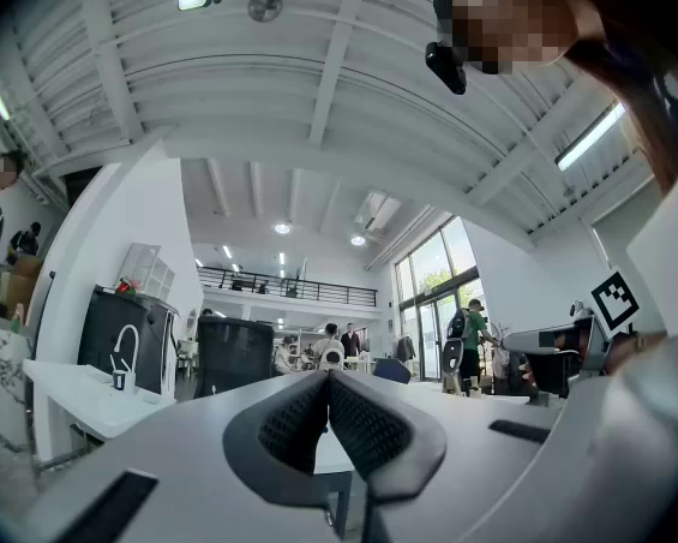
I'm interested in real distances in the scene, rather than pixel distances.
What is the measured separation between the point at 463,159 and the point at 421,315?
5.121 metres

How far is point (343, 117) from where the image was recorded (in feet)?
4.328

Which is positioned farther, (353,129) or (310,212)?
(310,212)

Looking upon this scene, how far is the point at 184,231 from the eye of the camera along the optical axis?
2820mm

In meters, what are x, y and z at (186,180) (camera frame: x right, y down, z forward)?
(-5.089, -3.185, 4.684)

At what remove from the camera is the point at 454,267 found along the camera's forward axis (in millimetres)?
4731

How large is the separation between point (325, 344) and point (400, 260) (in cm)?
561.3

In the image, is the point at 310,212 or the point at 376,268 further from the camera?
the point at 376,268

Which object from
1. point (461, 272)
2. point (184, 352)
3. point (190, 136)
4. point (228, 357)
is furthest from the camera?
point (461, 272)

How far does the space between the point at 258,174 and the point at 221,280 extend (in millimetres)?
4299

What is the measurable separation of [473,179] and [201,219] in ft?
27.557

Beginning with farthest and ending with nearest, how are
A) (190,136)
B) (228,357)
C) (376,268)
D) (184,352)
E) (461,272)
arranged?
1. (376,268)
2. (461,272)
3. (184,352)
4. (190,136)
5. (228,357)

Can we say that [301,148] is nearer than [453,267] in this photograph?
Yes

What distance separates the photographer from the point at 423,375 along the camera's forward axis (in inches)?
196.63

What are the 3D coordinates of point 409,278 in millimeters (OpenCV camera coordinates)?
(2622, 226, 6532)

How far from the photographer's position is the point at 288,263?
288.25 inches

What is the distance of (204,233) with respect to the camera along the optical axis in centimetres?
612.0

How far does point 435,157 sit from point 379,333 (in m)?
6.731

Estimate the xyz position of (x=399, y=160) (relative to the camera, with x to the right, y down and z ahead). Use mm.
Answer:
(622, -1143, 1691)

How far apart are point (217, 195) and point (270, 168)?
7.081ft

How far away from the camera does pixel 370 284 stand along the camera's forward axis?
7.951 metres

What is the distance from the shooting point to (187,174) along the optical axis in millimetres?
4497

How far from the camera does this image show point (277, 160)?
4.714ft
